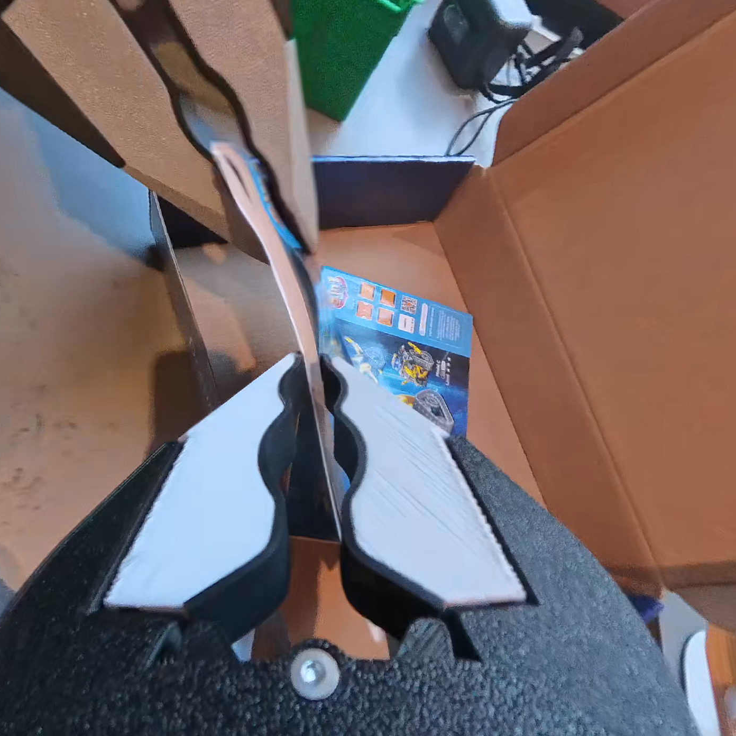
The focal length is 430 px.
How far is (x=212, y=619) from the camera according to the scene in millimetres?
58

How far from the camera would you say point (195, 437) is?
9.2cm

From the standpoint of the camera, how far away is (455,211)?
0.353 m

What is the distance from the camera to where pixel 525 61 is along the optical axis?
43.5cm

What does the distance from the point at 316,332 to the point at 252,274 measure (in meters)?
0.137

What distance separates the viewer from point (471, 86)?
0.444 metres

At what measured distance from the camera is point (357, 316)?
307 mm

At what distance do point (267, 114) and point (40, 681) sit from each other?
0.484 ft

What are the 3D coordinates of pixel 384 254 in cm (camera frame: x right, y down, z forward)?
(1.0, -8.5, 33.8)

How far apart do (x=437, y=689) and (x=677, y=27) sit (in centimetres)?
35.0

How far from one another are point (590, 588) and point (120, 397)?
23.6 centimetres

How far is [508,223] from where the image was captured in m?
0.329

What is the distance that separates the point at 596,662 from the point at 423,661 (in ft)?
0.080

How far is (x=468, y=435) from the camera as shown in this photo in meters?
0.318

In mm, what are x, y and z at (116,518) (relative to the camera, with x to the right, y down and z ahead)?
(-45, 27, 70)

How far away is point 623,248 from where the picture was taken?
0.973 ft

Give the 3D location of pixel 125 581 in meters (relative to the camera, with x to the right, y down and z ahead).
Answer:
(-0.038, 0.033, 0.059)

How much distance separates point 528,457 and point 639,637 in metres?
0.285
